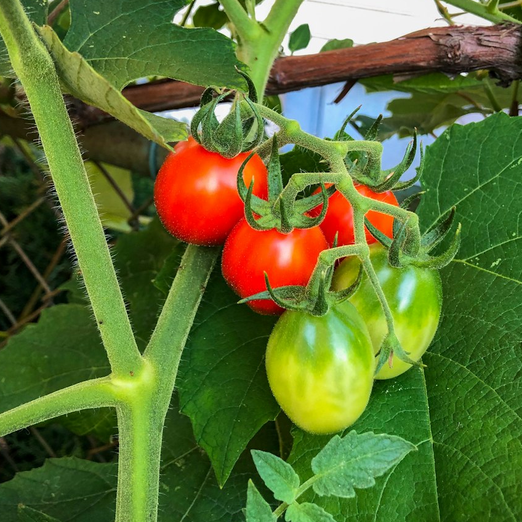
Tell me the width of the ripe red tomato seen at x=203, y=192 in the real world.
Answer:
About 1.5 inches
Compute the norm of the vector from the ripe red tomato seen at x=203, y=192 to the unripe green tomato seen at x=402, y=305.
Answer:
About 3.2 inches
